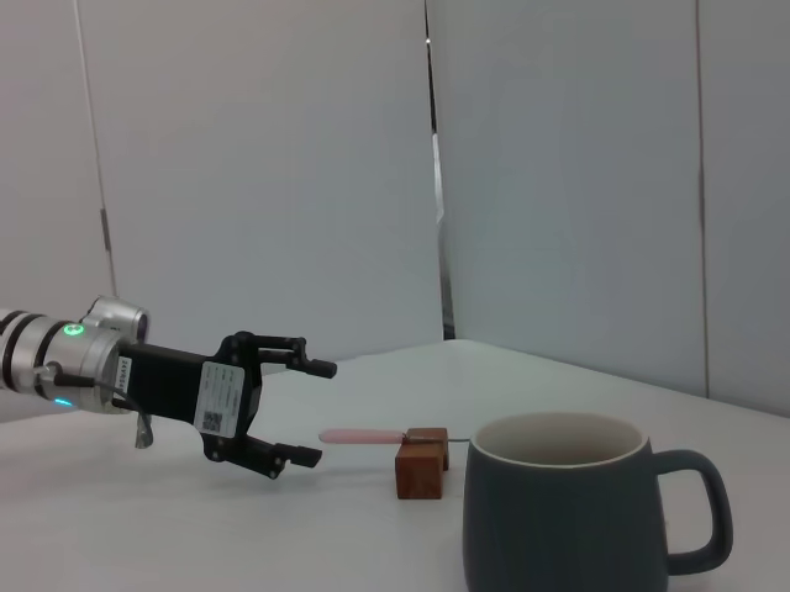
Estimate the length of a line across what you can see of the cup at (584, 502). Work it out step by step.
True size ≈ 12.4 cm
Endpoints: (464, 502), (727, 502)
Apparent size = 727 − 464 = 263 px
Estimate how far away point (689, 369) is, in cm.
71.3
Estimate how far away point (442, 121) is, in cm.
100.8
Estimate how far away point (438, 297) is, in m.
1.027
